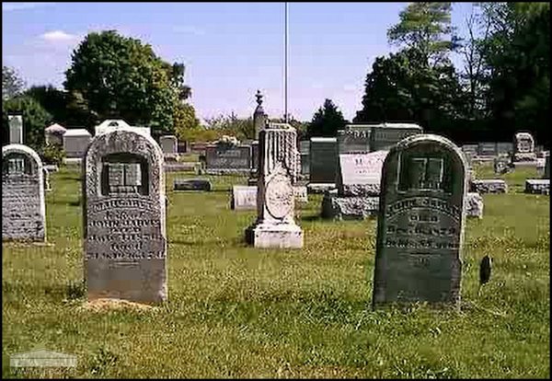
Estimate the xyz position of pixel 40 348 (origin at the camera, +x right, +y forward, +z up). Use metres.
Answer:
(-1.42, 5.26, -0.95)

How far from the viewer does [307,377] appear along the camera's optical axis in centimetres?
511

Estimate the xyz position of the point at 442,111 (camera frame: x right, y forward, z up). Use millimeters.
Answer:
(10017, 52594, 4719)

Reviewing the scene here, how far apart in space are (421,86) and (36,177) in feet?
138

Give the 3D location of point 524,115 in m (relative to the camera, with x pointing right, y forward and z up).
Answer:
(7.63, 26.89, 2.30)

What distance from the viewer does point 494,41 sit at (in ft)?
53.3

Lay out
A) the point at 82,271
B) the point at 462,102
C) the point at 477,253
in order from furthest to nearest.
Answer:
the point at 462,102, the point at 477,253, the point at 82,271

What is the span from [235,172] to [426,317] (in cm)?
2636

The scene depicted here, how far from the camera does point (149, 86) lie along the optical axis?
5172 cm

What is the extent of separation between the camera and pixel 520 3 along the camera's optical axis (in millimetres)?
5418

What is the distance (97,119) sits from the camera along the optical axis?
174 ft

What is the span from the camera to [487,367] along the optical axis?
213 inches

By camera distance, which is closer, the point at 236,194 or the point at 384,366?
the point at 384,366

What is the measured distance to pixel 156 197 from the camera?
762 centimetres

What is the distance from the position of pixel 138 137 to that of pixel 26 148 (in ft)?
19.1

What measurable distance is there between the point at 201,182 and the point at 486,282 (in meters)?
16.8

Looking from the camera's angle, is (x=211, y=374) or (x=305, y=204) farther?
(x=305, y=204)

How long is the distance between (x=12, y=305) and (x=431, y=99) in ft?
158

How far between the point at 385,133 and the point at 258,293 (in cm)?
1598

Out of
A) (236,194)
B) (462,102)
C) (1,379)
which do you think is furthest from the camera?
(462,102)

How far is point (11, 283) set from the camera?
643 centimetres

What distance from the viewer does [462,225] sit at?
737 centimetres

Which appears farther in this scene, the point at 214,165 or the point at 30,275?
the point at 214,165
